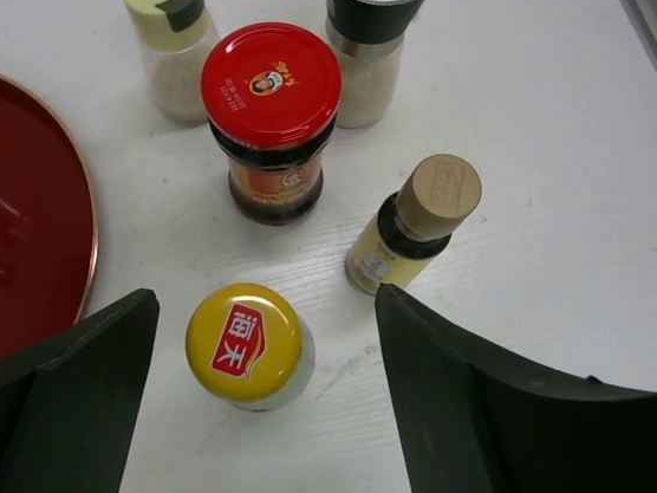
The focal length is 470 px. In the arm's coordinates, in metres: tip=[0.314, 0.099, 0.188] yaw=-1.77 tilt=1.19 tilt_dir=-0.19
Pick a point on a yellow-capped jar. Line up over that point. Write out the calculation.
Yellow-capped jar: pixel (249, 345)
Spot straight below the gripper: (265, 297)
Gap right in the image ~ -0.005 m
Gap up in the image ~ -0.015 m
Image right, in the arm's axes = (cos(yaw), sin(yaw)) = (cos(-1.77), sin(-1.77)) = (-0.198, -0.980)
Image up, in the arm's axes = (-sin(yaw), cos(yaw)) = (0.980, -0.198)
Move = gap right * image right + gap up * image up = -0.005 * (-0.198, -0.980) + (-0.015) * (0.980, -0.198) = (-0.014, 0.008) m
New position = tip + move = (0.314, 0.099) + (-0.014, 0.008) = (0.300, 0.107) m
Distance to move = sqrt((-0.014)**2 + 0.008**2) = 0.016 m
Lined up to begin with (within 0.02 m)? 0.016 < 0.02, so yes
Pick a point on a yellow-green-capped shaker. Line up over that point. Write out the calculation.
Yellow-green-capped shaker: pixel (170, 32)
Spot straight below the gripper: (265, 297)
Gap right in the image ~ -0.060 m
Gap up in the image ~ 0.172 m
Image right, in the arm's axes = (cos(yaw), sin(yaw)) = (cos(-1.77), sin(-1.77)) = (-0.198, -0.980)
Image up, in the arm's axes = (-sin(yaw), cos(yaw)) = (0.980, -0.198)
Move = gap right * image right + gap up * image up = -0.060 * (-0.198, -0.980) + 0.172 * (0.980, -0.198) = (0.180, 0.025) m
New position = tip + move = (0.314, 0.099) + (0.180, 0.025) = (0.494, 0.124) m
Distance to move = sqrt(0.180**2 + 0.025**2) = 0.182 m
Lined up to begin with (within 0.02 m)? 0.182 >= 0.02, so no
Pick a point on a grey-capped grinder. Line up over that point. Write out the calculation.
Grey-capped grinder: pixel (373, 20)
Spot straight below the gripper: (265, 297)
Gap right in the image ~ 0.055 m
Gap up in the image ~ 0.158 m
Image right, in the arm's axes = (cos(yaw), sin(yaw)) = (cos(-1.77), sin(-1.77)) = (-0.198, -0.980)
Image up, in the arm's axes = (-sin(yaw), cos(yaw)) = (0.980, -0.198)
Move = gap right * image right + gap up * image up = 0.055 * (-0.198, -0.980) + 0.158 * (0.980, -0.198) = (0.144, -0.085) m
New position = tip + move = (0.314, 0.099) + (0.144, -0.085) = (0.458, 0.014) m
Distance to move = sqrt(0.144**2 + (-0.085)**2) = 0.167 m
Lined up to begin with (within 0.02 m)? 0.167 >= 0.02, so no
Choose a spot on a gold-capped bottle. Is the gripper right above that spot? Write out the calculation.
Gold-capped bottle: pixel (421, 221)
Spot straight below the gripper: (265, 297)
Gap right in the image ~ 0.060 m
Gap up in the image ~ 0.035 m
Image right, in the arm's axes = (cos(yaw), sin(yaw)) = (cos(-1.77), sin(-1.77)) = (-0.198, -0.980)
Image up, in the arm's axes = (-sin(yaw), cos(yaw)) = (0.980, -0.198)
Move = gap right * image right + gap up * image up = 0.060 * (-0.198, -0.980) + 0.035 * (0.980, -0.198) = (0.022, -0.066) m
New position = tip + move = (0.314, 0.099) + (0.022, -0.066) = (0.336, 0.033) m
Distance to move = sqrt(0.022**2 + (-0.066)**2) = 0.070 m
Lined up (within 0.02 m)? 0.070 >= 0.02, so no
